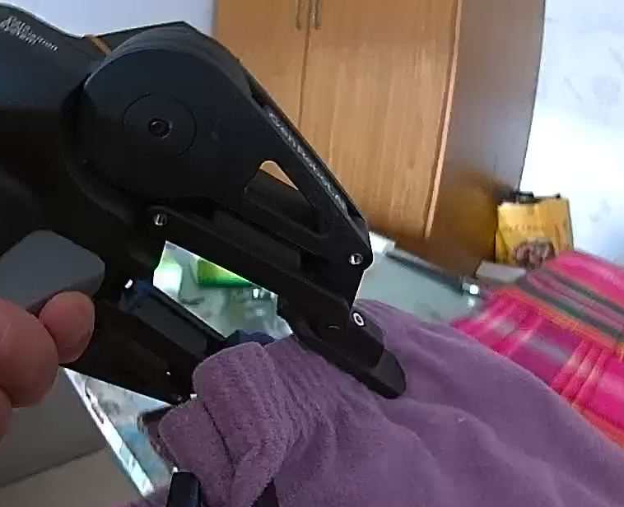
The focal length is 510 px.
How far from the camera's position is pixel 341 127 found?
1238mm

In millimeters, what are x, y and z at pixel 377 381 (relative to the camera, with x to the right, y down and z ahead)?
(24, 44, 175)

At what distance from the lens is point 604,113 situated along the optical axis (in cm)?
126.4

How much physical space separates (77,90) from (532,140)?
1568 millimetres

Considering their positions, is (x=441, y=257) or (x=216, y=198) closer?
(x=216, y=198)

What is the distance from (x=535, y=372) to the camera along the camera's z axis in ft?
1.121

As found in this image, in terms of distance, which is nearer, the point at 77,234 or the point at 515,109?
the point at 77,234

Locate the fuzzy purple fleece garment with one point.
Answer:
(519, 490)

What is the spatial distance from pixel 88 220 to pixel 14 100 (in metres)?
0.035

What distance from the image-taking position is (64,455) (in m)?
1.026

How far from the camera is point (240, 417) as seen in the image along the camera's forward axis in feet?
0.390

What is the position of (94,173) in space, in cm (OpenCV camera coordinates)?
(-5.1, -2.1, 11.3)

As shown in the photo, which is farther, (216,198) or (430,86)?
(430,86)

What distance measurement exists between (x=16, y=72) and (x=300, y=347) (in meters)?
0.118

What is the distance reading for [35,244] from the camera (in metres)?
0.109

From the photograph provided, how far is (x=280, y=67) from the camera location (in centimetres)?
133.0

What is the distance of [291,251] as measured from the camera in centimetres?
14.4

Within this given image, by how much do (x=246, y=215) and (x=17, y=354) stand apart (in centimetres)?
6.7
